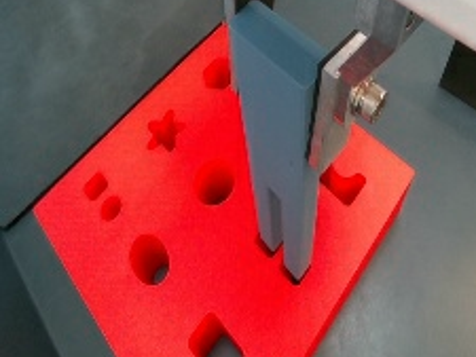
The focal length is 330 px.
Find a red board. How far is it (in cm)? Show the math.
Location: (168, 184)
Edges: (87, 156), (324, 330)
Apparent size = √((324 - 87)² + (330 - 156)²) = 294 px
True size ≈ 23.2 cm
Distance from the camera = focal length × true size / apparent size = 330 × 23.2 / 294 = 26.0 cm
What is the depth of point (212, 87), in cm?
35.0
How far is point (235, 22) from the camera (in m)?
0.127
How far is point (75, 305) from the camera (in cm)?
29.4
